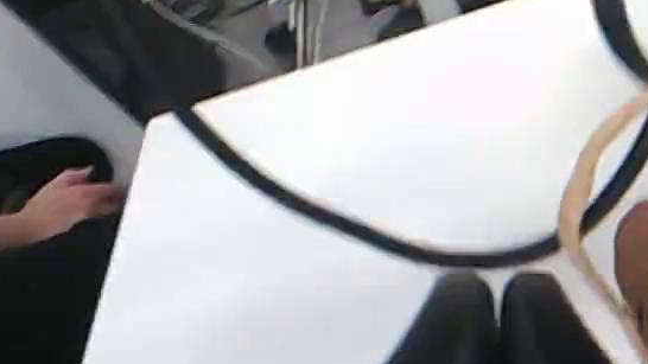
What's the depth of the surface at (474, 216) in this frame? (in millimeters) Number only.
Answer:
755
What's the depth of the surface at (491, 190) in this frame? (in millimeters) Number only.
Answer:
772
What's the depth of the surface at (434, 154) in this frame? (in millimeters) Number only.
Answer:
837
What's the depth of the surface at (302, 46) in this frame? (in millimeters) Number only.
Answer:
2889
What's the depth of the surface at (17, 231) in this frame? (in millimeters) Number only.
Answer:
1464
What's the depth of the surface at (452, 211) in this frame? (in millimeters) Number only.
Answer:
770
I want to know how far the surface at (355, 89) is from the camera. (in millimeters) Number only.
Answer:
969
